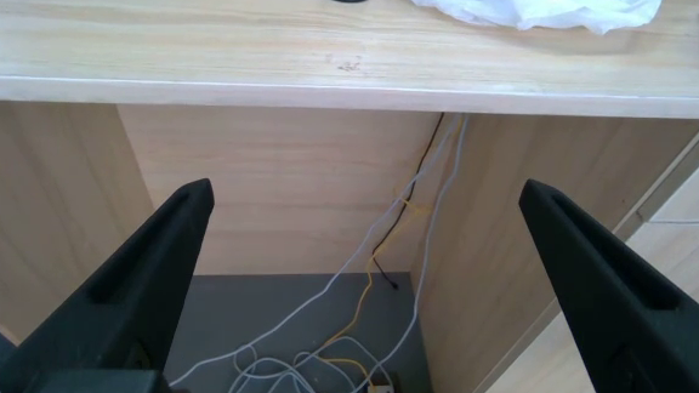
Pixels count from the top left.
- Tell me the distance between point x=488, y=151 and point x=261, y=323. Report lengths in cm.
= 76.4
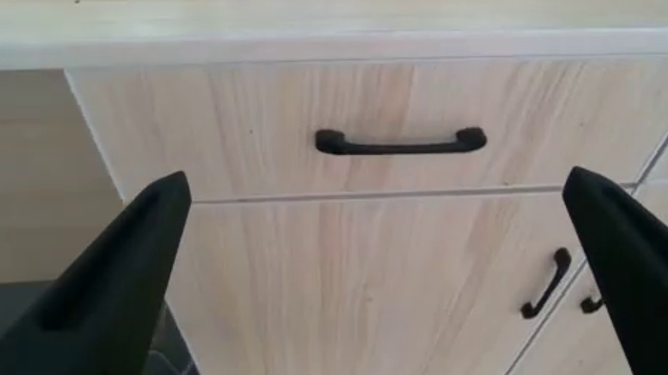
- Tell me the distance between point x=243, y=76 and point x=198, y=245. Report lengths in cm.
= 19.4
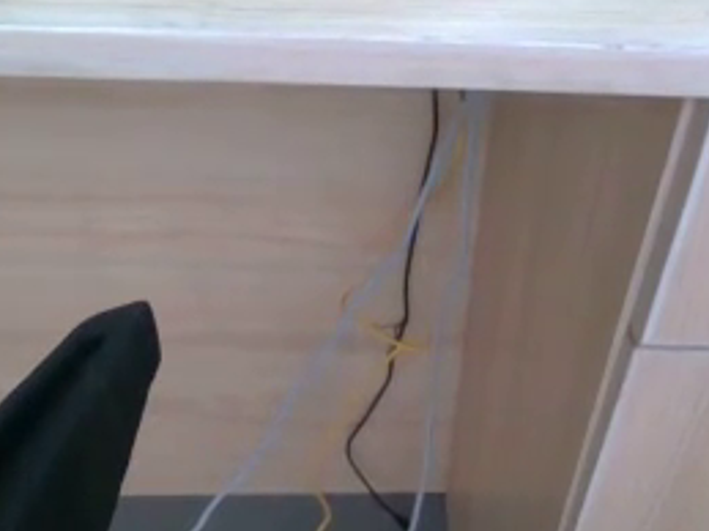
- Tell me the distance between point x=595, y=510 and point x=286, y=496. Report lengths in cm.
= 78.9
